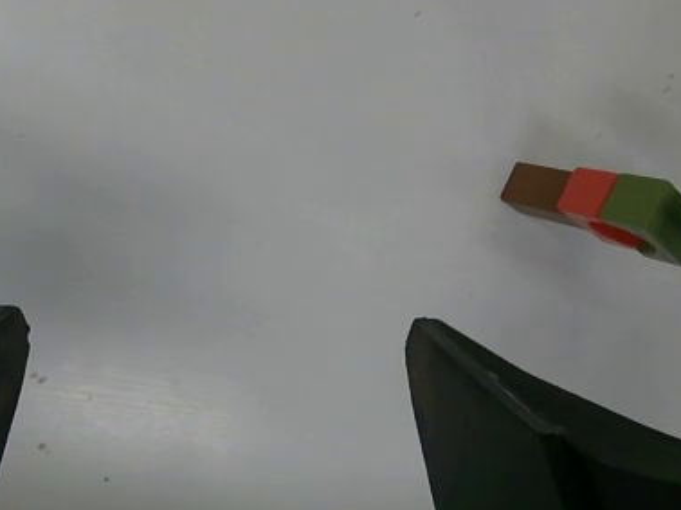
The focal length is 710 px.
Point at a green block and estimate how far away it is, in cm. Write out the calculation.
Pixel: (647, 206)
Edge pixels: (640, 237), (678, 191)
Size in pixels = sqrt((678 - 640)^2 + (237 - 191)^2) = 60 px
Actual size ≈ 3.2 cm
Distance = focal length * actual size / size in pixels = 710 * 3.2 / 60 = 37.9 cm
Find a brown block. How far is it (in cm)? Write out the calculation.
Pixel: (532, 191)
Edge pixels: (536, 217), (548, 168)
Size in pixels = sqrt((548 - 536)^2 + (217 - 168)^2) = 50 px
Actual size ≈ 3.4 cm
Distance = focal length * actual size / size in pixels = 710 * 3.4 / 50 = 48.3 cm
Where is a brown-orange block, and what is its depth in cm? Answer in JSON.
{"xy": [588, 191], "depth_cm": 42.8}
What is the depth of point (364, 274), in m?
0.459
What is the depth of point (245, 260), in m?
0.414
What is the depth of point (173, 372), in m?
0.410
